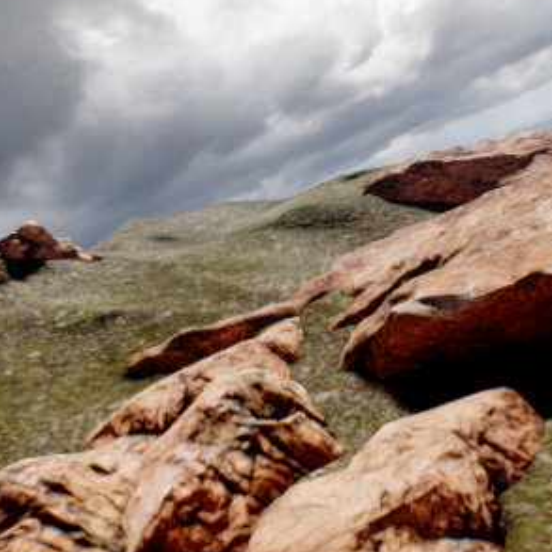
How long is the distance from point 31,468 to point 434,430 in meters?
25.1

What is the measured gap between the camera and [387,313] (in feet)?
162

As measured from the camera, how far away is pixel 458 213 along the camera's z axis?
76.7m

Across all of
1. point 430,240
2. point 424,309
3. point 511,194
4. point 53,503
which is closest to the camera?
point 53,503

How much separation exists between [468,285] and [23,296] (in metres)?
58.1

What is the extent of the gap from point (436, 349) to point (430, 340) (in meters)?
1.24

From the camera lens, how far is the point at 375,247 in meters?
74.6

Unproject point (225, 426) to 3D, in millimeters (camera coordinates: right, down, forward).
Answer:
(-3237, 9400, 41379)

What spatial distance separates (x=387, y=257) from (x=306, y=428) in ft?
103

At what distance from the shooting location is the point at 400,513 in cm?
3320

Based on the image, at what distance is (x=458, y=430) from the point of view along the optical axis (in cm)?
3841

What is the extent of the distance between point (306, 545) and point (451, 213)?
175 feet

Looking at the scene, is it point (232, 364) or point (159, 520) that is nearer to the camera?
point (159, 520)

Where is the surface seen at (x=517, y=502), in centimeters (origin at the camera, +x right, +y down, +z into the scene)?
(1344, 1219, 3549)

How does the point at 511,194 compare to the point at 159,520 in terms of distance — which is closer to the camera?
the point at 159,520

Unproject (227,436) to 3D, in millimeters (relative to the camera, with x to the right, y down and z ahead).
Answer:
(-3066, 9853, 40846)

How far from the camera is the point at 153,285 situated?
81209 mm

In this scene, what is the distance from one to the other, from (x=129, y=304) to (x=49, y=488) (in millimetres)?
38685

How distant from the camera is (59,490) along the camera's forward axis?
3948cm

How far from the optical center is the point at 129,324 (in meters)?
71.0

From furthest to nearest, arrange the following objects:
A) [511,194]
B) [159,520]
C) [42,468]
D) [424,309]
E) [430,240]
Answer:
[511,194] → [430,240] → [424,309] → [42,468] → [159,520]

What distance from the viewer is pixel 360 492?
3577 centimetres

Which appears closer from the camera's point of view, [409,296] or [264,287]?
[409,296]
